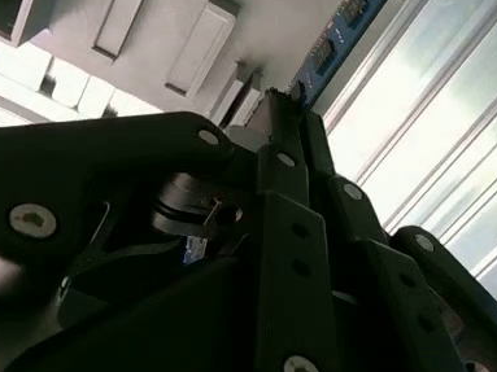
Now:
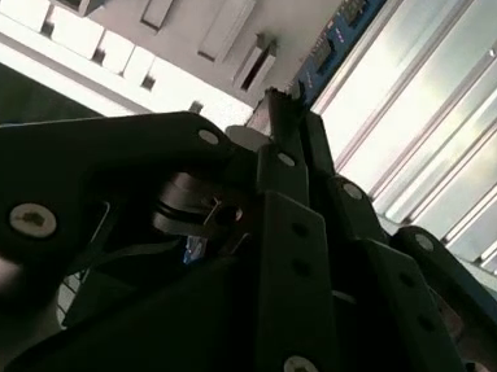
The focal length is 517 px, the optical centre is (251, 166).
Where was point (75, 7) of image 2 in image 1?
[7, 34]
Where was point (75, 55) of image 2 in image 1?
[19, 86]
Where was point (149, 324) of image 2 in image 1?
on the gripper
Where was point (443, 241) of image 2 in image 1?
hidden
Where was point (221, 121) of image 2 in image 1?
hidden
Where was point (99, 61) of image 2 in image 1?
[48, 93]
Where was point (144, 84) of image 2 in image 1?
hidden
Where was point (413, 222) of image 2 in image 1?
hidden
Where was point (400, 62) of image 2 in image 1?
[409, 92]
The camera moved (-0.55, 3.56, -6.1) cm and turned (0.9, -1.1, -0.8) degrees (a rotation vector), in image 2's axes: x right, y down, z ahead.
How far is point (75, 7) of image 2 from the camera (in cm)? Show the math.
In image 1: (7, 34)
Lens distortion: small
Without the rotation = (7, 34) rotated by (-0.9, 1.1, 0.8) degrees = (22, 40)
Disparity in x = 22 - 75 = -53 px
Pixels from centre = 22 - 251 = -229 px
Depth = (focal length * move right - pixels from centre * move ahead) / disparity = (517 * (-0.55) - (-229) * (-6.1)) / (-53) = (-284.35 - 1396.9) / (-53) = -1681.25 / (-53) = 31.7 cm
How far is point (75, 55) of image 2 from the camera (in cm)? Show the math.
In image 1: (19, 86)
Lens distortion: small
Without the rotation = (19, 86) rotated by (-0.9, 1.1, 0.8) degrees = (32, 92)
Disparity in x = 32 - 75 = -43 px
Pixels from centre = 32 - 251 = -219 px
Depth = (focal length * move right - pixels from centre * move ahead) / disparity = (517 * (-0.55) - (-219) * (-6.1)) / (-43) = (-284.35 - 1335.9) / (-43) = -1620.25 / (-43) = 37.7 cm
